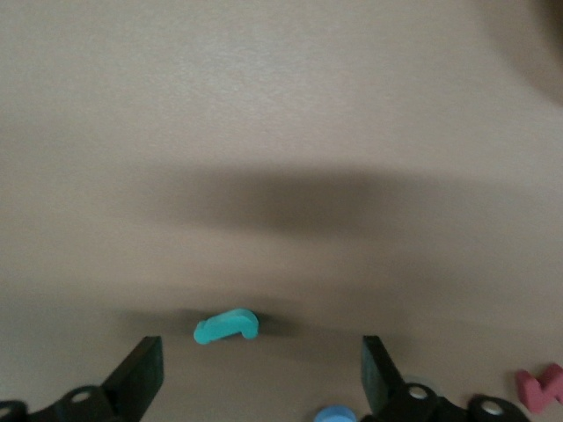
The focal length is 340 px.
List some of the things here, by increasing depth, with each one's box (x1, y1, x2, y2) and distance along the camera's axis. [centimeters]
1. teal plastic piece: [194, 309, 259, 345]; 17.7 cm
2. red plastic letter: [515, 364, 563, 413]; 18.3 cm

